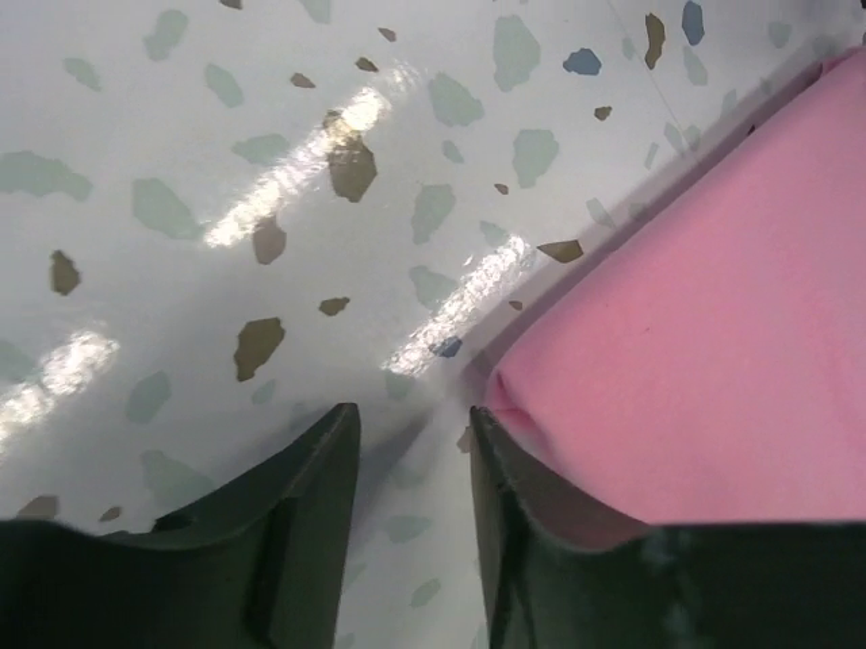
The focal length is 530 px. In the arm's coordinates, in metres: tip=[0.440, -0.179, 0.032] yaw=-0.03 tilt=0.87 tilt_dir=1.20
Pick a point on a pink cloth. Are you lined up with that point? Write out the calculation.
Pink cloth: pixel (690, 386)
Where the gripper would land if lowered vertically: (396, 406)
Offset right in the picture ≈ 0.105 m
Offset up in the picture ≈ 0.002 m
Picture right, in the arm's axes = (cos(yaw), sin(yaw)) = (cos(-0.03), sin(-0.03)) = (1.000, -0.030)
Picture up, in the arm's axes = (-sin(yaw), cos(yaw)) = (0.030, 1.000)
Move = offset right * picture right + offset up * picture up = 0.105 * (1.000, -0.030) + 0.002 * (0.030, 1.000) = (0.105, -0.001) m
Goal = tip + move = (0.440, -0.179) + (0.105, -0.001) = (0.545, -0.180) m
Length of the move = sqrt(0.105^2 + (-0.001)^2) = 0.105 m
Lined up (within 0.02 m)? 0.105 >= 0.02, so no
